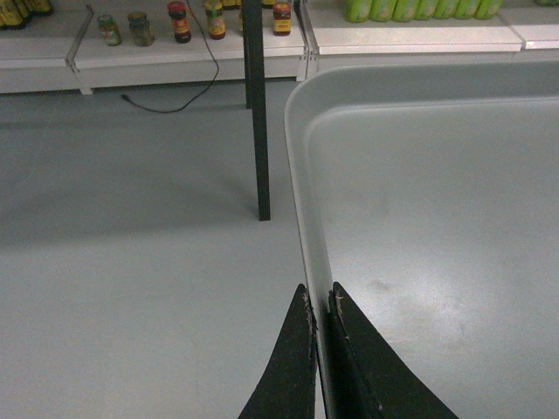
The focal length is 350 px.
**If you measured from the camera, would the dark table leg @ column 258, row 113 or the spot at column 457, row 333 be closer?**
The spot at column 457, row 333 is closer to the camera.

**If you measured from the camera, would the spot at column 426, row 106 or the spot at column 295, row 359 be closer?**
The spot at column 295, row 359 is closer to the camera.

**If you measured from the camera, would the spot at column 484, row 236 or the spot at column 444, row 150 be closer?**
The spot at column 484, row 236 is closer to the camera.

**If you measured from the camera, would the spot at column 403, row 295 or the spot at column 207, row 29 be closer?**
The spot at column 403, row 295 is closer to the camera.

